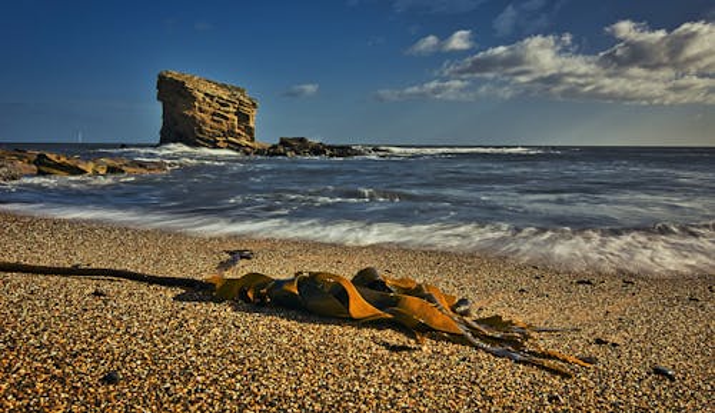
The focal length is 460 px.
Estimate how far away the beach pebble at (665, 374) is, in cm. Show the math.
Endpoints: (651, 368), (675, 378)
Real size ≈ 14.5 cm
Size in the image = √((675 - 651)² + (378 - 368)²) = 26 px
Depth = focal length × real size / size in the image = 460 × 14.5 / 26 = 256.5 cm
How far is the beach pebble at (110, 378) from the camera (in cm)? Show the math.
Endpoints: (100, 381), (120, 375)
Real size ≈ 8.4 cm
Size in the image = √((120 - 100)² + (381 - 375)²) = 21 px
Depth = focal length × real size / size in the image = 460 × 8.4 / 21 = 184.0 cm
